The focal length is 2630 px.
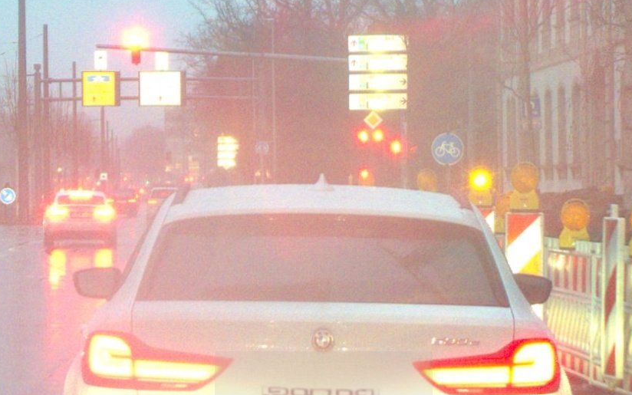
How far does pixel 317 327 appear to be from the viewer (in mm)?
8309

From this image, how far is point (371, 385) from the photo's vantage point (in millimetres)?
8289

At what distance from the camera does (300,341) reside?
8.27 meters

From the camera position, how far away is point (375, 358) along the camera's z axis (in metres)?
8.25

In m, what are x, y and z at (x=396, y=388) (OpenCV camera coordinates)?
(0.25, 0.60, 8.29)

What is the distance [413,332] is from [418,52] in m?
68.6

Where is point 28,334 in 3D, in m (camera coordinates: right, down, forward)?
(-0.90, 0.43, 8.23)

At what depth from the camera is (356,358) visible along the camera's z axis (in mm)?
8245

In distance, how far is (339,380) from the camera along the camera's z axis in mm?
8271

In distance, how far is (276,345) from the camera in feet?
27.2

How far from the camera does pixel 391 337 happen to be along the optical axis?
8.30m

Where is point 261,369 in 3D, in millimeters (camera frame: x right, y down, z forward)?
(-172, 538, 8270)

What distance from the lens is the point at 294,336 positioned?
8279 millimetres
